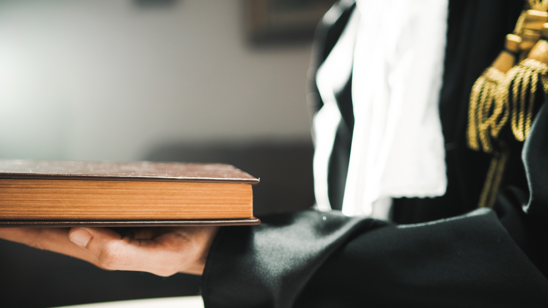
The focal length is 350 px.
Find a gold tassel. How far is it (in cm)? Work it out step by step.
Position in the image: (488, 98)
Endpoints: (474, 149), (521, 14)
Size in pixels = √((521 − 474)² + (149 − 14)²) = 143 px
Physical size ≈ 12.5 cm
Depth = focal length × physical size / size in pixels = 350 × 12.5 / 143 = 30.6 cm
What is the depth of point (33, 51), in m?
0.398
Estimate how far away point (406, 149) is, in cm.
38.4
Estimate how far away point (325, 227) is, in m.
0.280
